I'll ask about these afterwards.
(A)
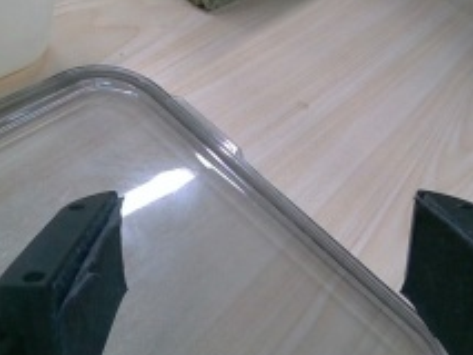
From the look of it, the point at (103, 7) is 249 millimetres from the camera.
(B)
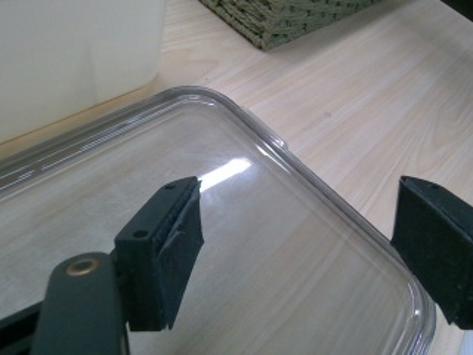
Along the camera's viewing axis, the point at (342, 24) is 330 millimetres out.
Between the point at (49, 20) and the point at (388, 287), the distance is 205 millimetres.
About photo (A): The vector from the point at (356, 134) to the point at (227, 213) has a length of 96 millimetres.
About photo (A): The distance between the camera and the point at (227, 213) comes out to 196 millimetres.
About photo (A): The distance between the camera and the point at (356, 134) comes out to 255 millimetres.
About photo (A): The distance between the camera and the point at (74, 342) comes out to 72 millimetres.
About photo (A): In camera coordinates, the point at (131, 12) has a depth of 254 millimetres.
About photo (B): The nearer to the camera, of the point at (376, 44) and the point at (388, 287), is the point at (388, 287).
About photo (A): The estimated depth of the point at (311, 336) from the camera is 177 millimetres.
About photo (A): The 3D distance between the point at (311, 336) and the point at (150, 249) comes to 68 millimetres.
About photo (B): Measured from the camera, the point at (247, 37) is 274 millimetres away.
